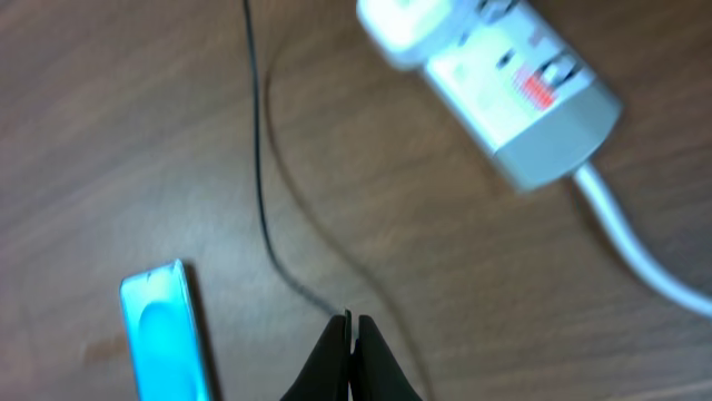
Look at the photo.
Prompt: The spot at pixel column 624, row 384: less than 100 millimeters from camera?
Options: Yes | No
Response: No

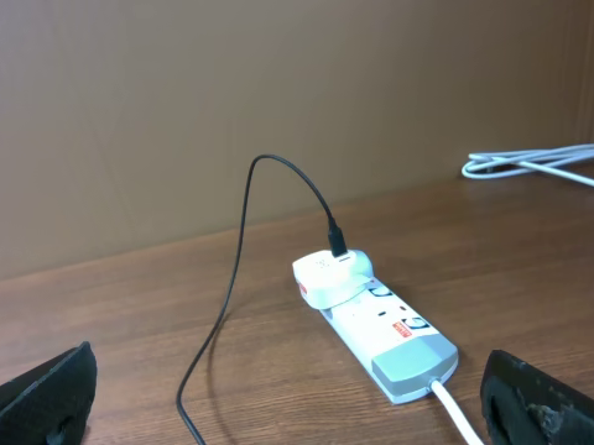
Prompt: The spot at pixel column 114, row 279: less than 1000 millimeters from camera?
Options: Yes | No
Response: Yes

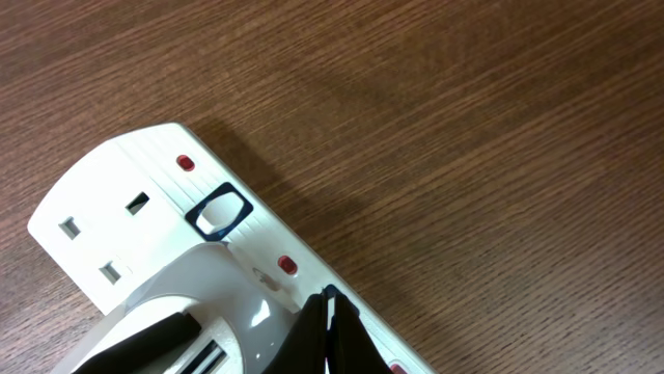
Prompt: The spot at pixel column 64, row 85: less than 400 millimeters from camera?
Options: Yes | No
Response: Yes

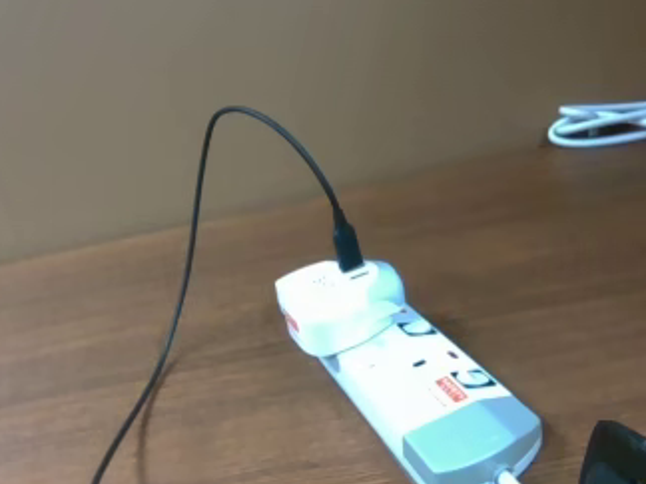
Prompt: The spot at pixel column 433, row 188: less than 1000 millimeters from camera?
Options: Yes | No
Response: Yes

